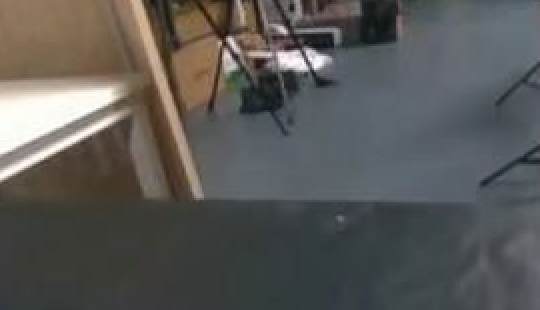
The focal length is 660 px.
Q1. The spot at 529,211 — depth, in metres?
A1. 0.523 metres

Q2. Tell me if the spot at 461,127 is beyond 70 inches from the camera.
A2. Yep

